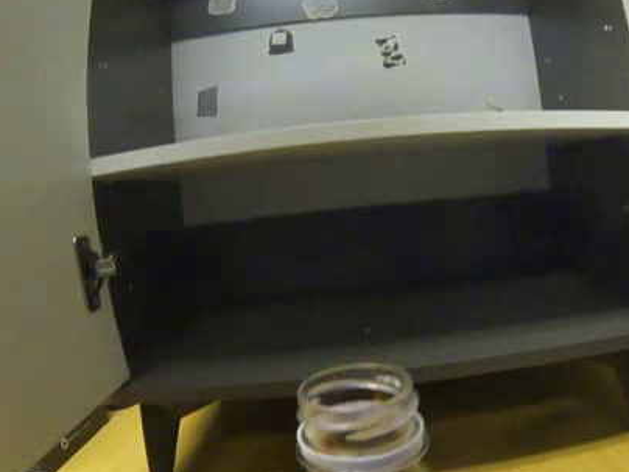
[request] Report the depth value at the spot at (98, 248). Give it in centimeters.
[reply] 36.7 cm or so.
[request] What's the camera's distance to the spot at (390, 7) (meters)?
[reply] The depth is 0.603 m.
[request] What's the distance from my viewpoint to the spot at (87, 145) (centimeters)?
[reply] About 36.1 cm.
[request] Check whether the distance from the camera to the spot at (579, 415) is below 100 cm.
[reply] yep
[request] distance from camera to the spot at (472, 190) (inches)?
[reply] 23.3 in or so.
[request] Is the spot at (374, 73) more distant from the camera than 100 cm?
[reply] nope
